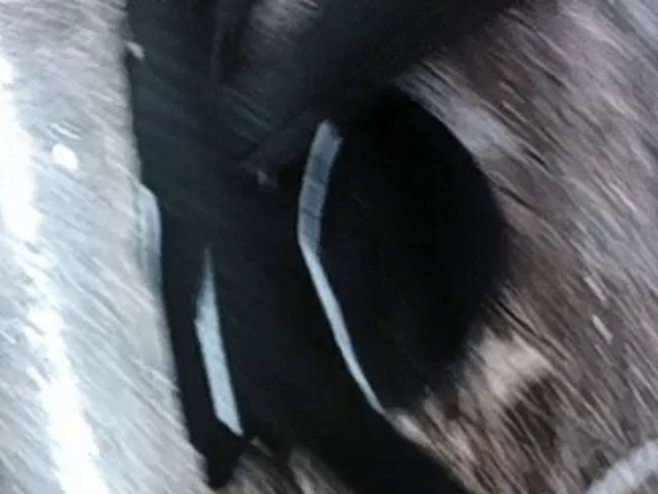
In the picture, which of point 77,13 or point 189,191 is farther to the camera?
point 77,13

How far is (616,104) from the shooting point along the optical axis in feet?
0.522

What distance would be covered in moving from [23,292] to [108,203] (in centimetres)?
2.7

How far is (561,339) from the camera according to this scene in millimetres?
149

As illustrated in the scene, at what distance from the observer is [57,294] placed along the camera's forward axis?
14.0 centimetres

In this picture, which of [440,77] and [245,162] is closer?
[245,162]

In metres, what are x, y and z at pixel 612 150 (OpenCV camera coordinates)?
(0.068, -0.024, 0.157)

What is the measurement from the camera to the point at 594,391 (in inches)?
5.85

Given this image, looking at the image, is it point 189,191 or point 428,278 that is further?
point 428,278

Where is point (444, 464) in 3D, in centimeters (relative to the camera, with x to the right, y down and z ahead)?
(2.5, 4.6, 14.3)

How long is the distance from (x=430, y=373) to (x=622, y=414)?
0.159 ft

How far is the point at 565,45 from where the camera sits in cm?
16.0

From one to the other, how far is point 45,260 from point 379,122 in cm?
7.8

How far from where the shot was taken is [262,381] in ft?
0.464

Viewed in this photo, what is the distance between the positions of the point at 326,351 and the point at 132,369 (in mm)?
41

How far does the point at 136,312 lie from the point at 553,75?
11.0 cm

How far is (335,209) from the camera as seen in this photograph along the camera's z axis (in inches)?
5.82

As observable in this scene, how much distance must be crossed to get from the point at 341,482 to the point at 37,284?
7.8 cm

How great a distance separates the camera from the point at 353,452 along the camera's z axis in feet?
0.464

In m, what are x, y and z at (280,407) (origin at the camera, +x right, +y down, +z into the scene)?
(-0.010, 0.033, 0.141)

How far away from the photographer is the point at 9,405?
135 millimetres
